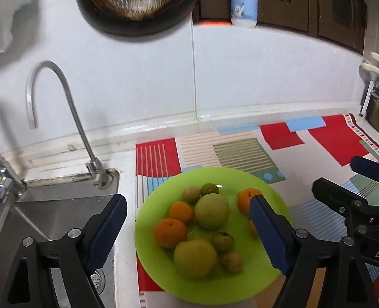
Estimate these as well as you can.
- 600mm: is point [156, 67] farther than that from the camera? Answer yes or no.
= no
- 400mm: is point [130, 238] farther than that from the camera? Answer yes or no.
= no
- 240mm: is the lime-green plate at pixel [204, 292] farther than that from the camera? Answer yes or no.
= no
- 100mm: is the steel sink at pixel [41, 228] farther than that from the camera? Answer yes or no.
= yes
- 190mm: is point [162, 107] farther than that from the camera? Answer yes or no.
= yes
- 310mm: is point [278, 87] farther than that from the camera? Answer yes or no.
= yes
